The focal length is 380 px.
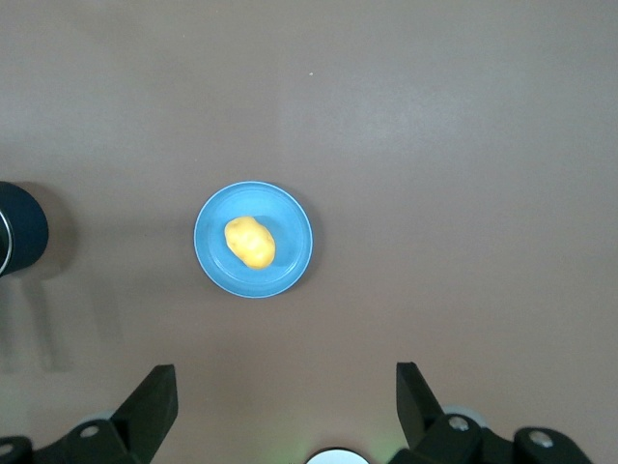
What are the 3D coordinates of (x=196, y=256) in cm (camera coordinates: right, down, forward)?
(-19.9, 4.0, 64.8)

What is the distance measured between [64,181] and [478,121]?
0.693 metres

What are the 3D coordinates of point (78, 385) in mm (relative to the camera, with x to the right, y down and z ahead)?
(-444, 289, 705)

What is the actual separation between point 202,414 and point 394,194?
0.541 metres

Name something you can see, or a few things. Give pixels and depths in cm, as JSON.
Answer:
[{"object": "potato", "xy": [251, 241], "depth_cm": 57.5}]

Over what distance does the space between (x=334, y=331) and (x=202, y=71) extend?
48.7 centimetres

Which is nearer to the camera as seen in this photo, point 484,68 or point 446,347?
point 484,68

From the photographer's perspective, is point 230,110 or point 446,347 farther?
point 446,347

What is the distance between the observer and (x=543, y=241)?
617mm

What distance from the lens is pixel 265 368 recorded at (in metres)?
0.682

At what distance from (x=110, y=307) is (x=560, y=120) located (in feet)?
2.697

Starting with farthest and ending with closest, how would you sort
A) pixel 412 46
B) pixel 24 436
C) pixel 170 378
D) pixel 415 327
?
pixel 24 436
pixel 415 327
pixel 412 46
pixel 170 378

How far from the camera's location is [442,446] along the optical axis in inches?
3.74

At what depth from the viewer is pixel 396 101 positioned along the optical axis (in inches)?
23.09

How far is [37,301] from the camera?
0.676 metres

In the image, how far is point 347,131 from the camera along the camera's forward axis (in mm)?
599

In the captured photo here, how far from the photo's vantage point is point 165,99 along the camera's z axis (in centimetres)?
60.1

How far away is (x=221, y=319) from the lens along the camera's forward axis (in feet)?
2.192
